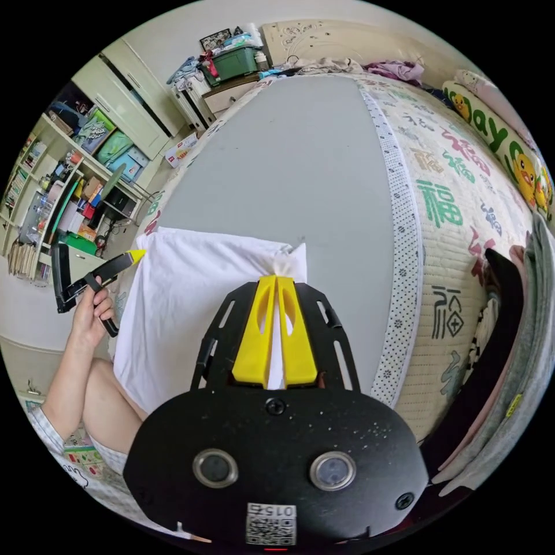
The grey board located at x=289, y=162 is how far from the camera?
About 0.239 m.

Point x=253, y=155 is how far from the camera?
About 0.269 m.

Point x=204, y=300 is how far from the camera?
About 0.193 m.

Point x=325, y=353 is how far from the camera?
About 0.066 m.

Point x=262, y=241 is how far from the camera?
About 0.198 m.

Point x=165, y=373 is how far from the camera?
About 0.179 m.

